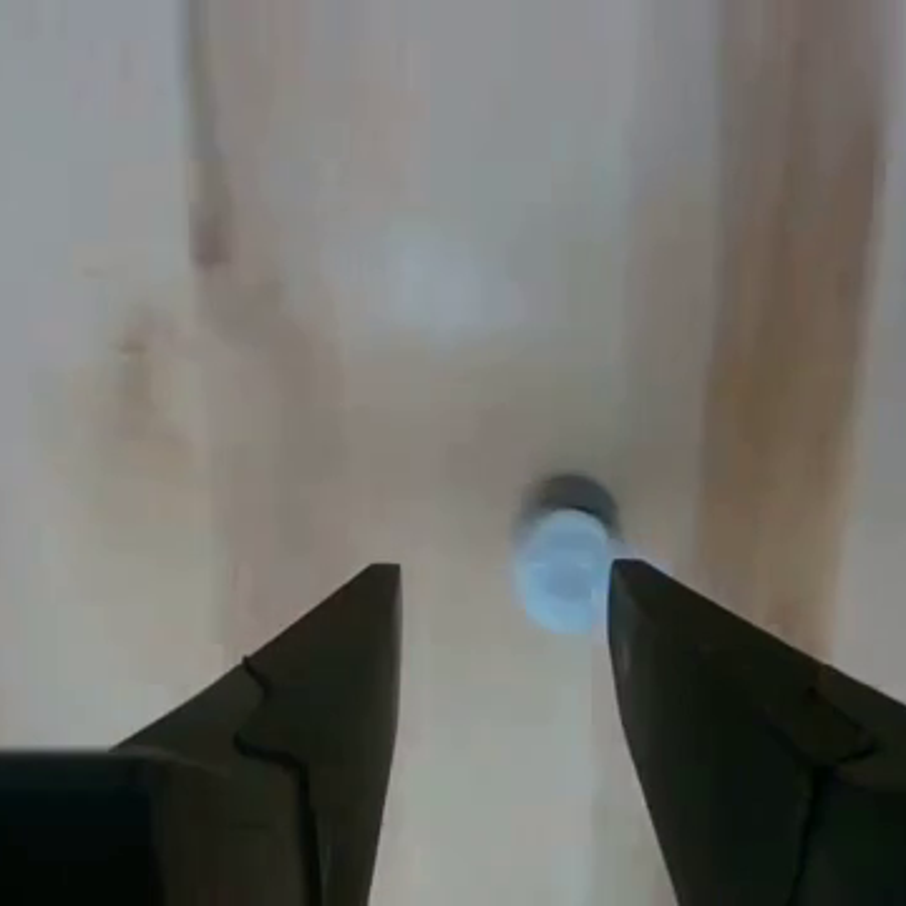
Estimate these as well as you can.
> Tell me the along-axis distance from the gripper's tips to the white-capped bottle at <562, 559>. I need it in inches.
0.8 in
